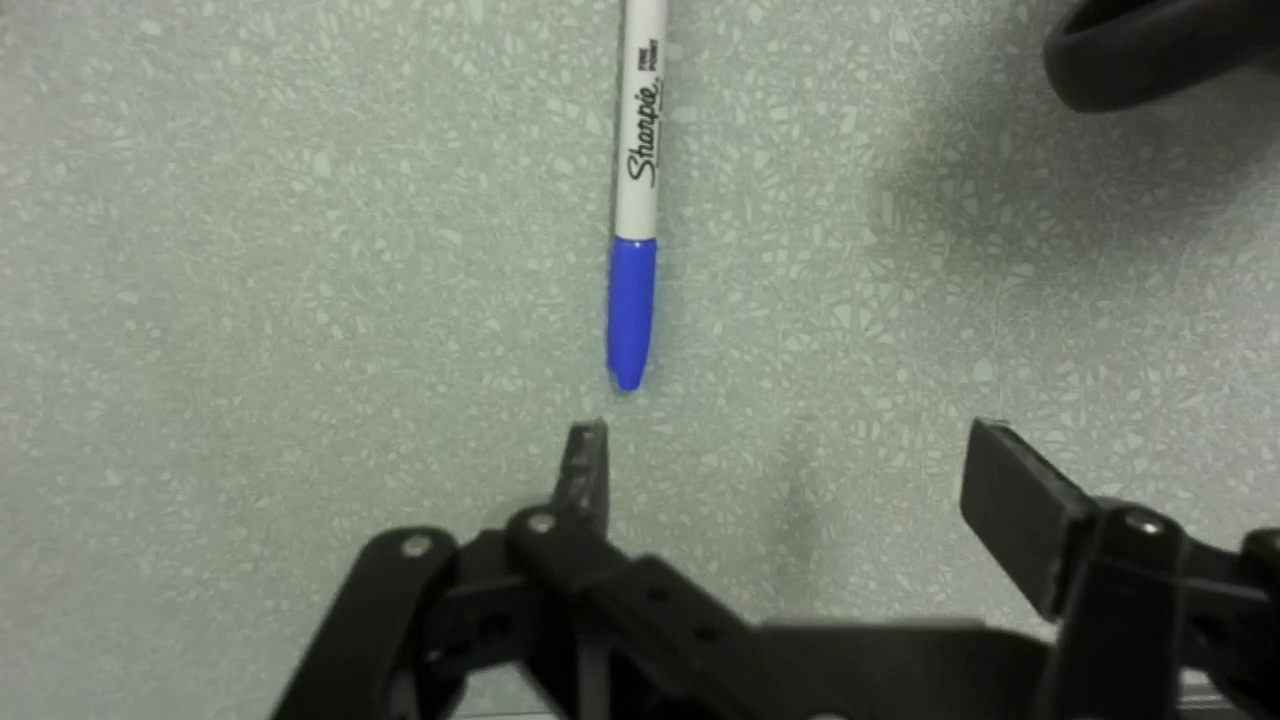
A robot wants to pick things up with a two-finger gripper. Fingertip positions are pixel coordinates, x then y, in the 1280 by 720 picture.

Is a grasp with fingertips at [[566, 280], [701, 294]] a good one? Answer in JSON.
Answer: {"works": true}

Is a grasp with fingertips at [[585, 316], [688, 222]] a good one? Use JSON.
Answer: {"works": false, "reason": "slips"}

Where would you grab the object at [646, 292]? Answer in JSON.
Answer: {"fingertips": [[576, 280], [690, 294]]}

